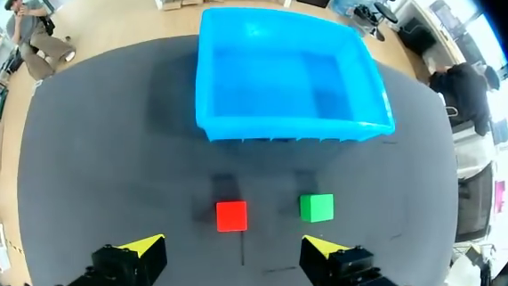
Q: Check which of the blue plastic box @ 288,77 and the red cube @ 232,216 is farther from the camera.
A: The blue plastic box.
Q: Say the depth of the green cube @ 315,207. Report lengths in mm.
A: 185 millimetres.
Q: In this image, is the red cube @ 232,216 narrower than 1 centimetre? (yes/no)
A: No.
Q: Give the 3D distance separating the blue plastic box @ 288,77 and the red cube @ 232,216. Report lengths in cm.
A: 19.8 centimetres.
